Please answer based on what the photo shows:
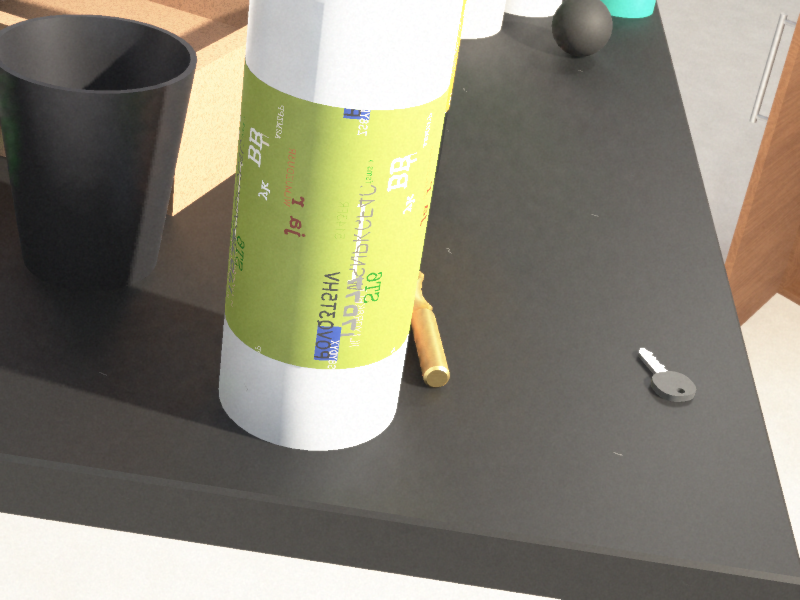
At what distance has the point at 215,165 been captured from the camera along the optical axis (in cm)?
72.7

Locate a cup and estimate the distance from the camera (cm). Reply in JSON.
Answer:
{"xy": [92, 143], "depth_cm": 58.1}

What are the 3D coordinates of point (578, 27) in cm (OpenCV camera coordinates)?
(12.4, -18.9, 95.0)

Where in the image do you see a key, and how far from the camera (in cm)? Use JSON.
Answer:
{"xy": [667, 380], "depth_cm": 62.5}

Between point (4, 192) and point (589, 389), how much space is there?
31.3 cm

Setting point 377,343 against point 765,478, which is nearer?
point 377,343

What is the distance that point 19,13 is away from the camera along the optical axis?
2.946ft

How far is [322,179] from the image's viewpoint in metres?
0.489

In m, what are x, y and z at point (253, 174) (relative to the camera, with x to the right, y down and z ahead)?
(-0.054, -0.046, 0.504)

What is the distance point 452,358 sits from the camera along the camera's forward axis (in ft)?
2.044

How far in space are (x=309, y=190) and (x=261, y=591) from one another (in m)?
1.233

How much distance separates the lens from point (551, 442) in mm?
578

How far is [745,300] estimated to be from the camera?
2.296 meters

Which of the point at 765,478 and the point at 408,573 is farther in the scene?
the point at 765,478

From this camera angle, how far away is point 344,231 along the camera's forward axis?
1.640ft

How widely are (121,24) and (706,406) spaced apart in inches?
12.68

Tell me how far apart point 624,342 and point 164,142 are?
0.772 ft

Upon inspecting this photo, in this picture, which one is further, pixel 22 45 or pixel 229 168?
pixel 229 168

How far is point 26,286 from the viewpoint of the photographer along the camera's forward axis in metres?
0.627
